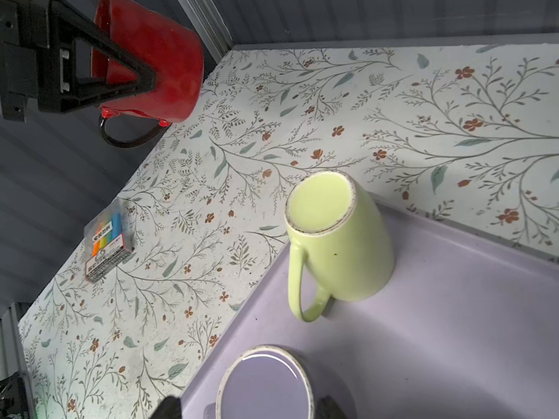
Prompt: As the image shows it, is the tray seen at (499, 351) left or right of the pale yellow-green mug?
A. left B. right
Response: B

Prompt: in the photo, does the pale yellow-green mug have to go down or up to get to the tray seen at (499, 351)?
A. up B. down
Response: B

